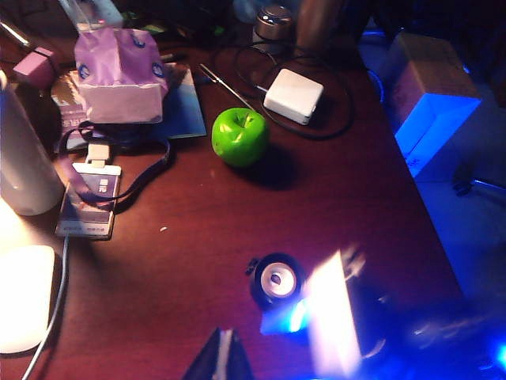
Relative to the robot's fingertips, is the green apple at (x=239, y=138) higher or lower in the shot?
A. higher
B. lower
A.
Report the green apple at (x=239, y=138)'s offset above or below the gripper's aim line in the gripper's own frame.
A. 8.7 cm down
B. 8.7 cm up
A.
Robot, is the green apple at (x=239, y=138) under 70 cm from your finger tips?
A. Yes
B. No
A.
